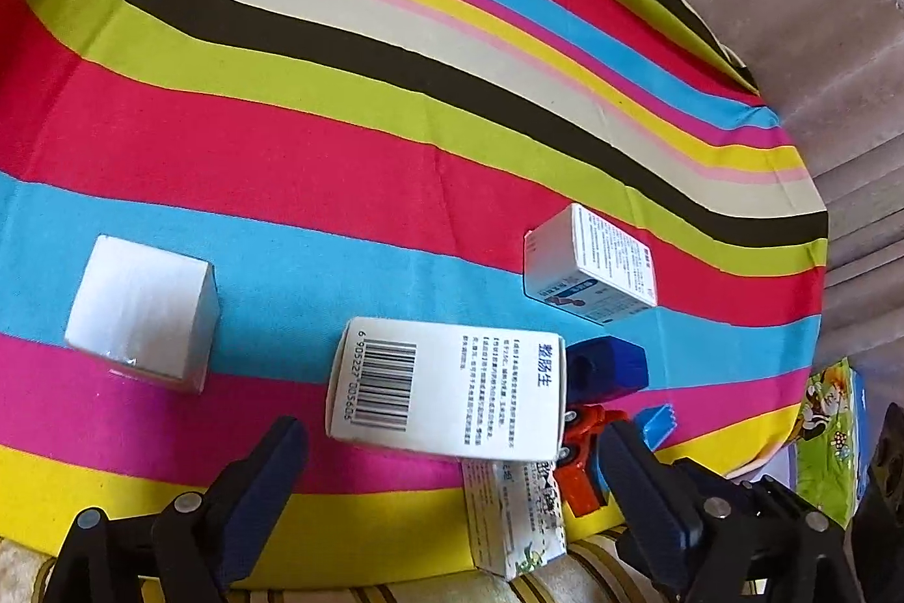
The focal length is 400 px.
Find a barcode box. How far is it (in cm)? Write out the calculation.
Pixel: (438, 388)
Edges: (330, 380), (564, 399)
Size in the image = √((564 − 330)² + (399 − 380)²) = 235 px
Physical size ≈ 7.0 cm
Distance from the camera = focal length × physical size / size in the image = 400 × 7.0 / 235 = 11.9 cm
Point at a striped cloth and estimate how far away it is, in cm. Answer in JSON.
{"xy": [329, 80], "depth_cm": 18.5}
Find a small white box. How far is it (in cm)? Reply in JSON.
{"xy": [145, 309], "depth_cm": 8.3}
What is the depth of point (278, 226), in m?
0.152
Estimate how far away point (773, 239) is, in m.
0.412
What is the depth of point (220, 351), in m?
0.128
